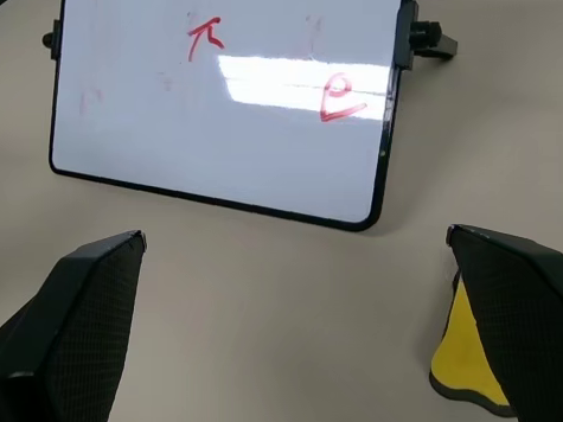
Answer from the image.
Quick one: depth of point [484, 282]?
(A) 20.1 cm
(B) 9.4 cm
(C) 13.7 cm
B
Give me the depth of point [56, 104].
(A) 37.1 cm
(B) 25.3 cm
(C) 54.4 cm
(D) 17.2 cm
A
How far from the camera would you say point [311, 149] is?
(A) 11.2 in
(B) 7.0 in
A
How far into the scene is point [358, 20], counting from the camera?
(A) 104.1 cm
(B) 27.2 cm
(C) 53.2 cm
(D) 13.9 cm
B
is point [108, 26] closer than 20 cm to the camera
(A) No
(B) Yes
A
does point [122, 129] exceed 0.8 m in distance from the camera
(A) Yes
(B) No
B
